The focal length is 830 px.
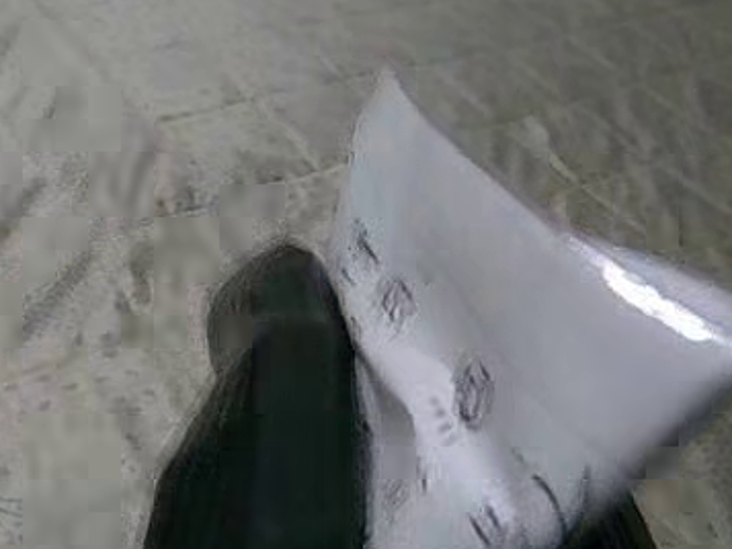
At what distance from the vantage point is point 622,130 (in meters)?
0.78

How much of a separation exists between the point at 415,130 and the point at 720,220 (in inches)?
27.23

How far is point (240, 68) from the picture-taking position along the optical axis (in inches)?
28.49

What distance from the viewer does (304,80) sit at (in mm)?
730

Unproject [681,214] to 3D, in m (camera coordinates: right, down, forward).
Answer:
(0.255, -0.050, 0.706)

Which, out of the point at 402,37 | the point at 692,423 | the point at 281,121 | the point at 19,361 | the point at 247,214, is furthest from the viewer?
the point at 402,37

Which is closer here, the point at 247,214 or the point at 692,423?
the point at 692,423

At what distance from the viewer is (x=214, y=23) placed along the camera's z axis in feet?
2.52

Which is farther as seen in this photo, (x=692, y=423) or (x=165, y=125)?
(x=165, y=125)

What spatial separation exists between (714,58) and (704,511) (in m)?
0.58

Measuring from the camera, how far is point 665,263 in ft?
2.15

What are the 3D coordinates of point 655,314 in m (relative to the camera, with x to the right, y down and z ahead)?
(0.022, 0.003, 0.066)

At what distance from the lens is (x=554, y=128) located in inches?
29.79

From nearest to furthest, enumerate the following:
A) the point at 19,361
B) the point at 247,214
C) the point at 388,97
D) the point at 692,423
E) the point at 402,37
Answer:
the point at 692,423, the point at 388,97, the point at 19,361, the point at 247,214, the point at 402,37

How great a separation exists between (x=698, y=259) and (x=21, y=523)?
0.52m

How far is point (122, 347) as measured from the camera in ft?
1.61

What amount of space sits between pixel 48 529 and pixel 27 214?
234 mm

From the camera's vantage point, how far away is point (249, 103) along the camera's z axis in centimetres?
68.9

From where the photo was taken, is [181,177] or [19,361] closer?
[19,361]

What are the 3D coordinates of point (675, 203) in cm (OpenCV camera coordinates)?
(25.3, -5.9, 71.4)

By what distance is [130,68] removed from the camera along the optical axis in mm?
692

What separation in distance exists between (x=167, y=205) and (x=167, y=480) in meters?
0.54

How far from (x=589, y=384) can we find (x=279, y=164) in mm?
586
